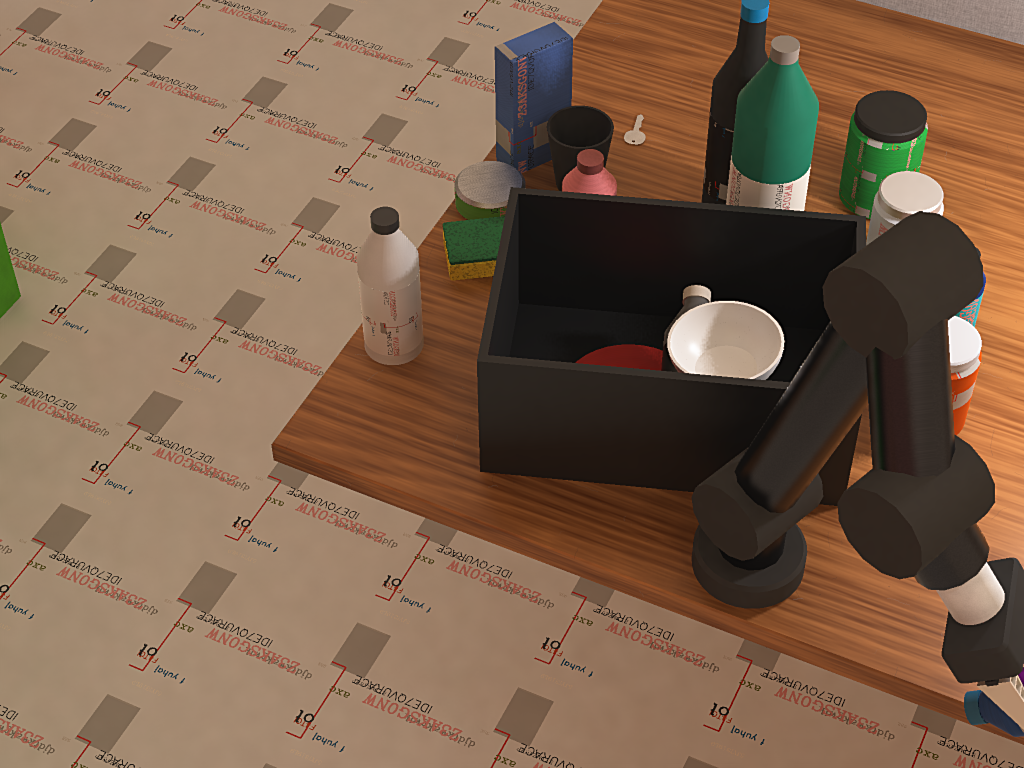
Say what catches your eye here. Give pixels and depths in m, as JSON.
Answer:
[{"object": "box", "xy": [531, 93], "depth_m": 2.210}, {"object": "key", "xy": [635, 134], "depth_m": 2.336}]

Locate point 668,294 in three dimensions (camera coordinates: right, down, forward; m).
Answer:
(0.175, -0.100, 2.095)

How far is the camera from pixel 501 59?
2180 mm

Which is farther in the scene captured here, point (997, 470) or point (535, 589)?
point (535, 589)

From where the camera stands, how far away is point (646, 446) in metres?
1.91

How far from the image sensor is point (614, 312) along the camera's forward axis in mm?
2125

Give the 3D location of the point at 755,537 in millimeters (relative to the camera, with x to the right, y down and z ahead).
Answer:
(228, 144, 1756)

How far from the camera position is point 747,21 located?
202.8 centimetres

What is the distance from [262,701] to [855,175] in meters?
1.11

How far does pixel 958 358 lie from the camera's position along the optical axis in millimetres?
1908

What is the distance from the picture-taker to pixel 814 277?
2047mm

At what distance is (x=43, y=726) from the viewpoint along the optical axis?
2.61 meters

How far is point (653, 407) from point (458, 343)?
31.7 centimetres

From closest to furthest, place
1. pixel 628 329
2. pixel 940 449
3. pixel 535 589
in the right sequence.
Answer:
pixel 940 449
pixel 628 329
pixel 535 589

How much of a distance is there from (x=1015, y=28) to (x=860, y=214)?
1.385 ft

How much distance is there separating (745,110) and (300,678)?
1.11m

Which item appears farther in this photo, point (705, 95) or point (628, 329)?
point (705, 95)

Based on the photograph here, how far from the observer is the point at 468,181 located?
2.23 meters
